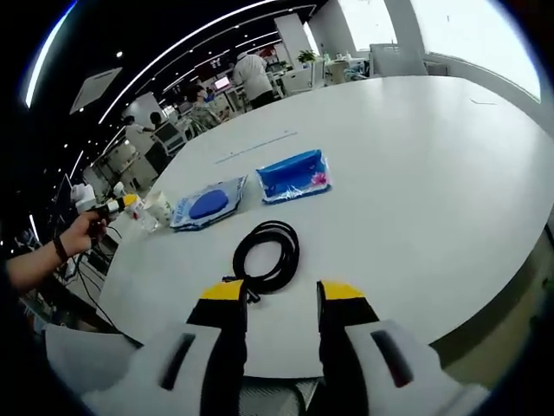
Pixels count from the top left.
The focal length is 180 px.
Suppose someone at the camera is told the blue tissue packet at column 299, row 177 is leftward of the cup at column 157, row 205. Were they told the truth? no
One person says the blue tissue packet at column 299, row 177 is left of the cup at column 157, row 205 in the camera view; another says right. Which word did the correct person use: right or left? right
